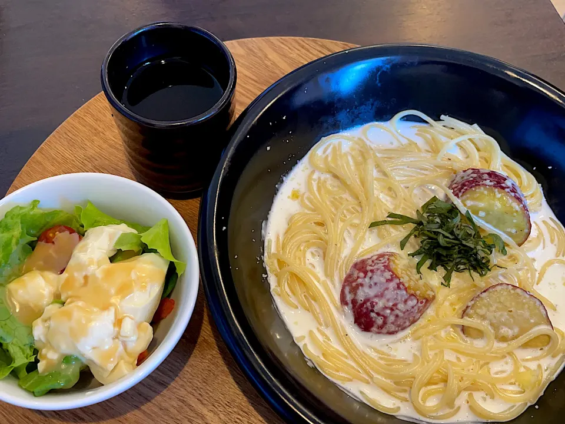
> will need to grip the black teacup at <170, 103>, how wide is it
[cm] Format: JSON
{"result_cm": 6.7}
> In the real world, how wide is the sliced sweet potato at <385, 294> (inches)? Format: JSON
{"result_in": 1.7}
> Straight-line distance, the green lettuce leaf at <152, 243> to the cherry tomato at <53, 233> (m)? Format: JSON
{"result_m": 0.052}
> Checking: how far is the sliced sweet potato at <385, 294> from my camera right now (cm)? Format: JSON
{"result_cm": 39.5}
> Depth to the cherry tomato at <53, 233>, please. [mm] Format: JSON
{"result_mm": 372}
